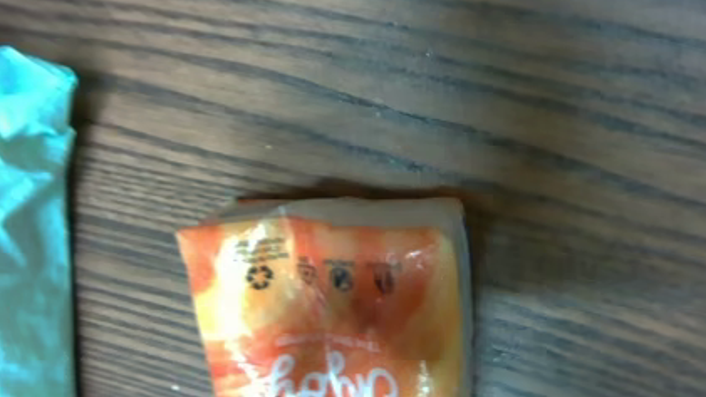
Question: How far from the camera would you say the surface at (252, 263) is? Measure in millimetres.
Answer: Around 99 millimetres.

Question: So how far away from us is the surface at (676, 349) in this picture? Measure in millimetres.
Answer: Around 108 millimetres.

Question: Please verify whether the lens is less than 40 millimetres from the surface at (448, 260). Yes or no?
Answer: No.

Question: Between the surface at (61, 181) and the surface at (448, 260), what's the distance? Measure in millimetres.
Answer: Around 91 millimetres.

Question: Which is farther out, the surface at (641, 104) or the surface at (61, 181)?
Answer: The surface at (61, 181).

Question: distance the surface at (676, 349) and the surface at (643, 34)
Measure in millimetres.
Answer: Around 64 millimetres.

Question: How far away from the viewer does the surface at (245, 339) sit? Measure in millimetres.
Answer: Around 102 millimetres.

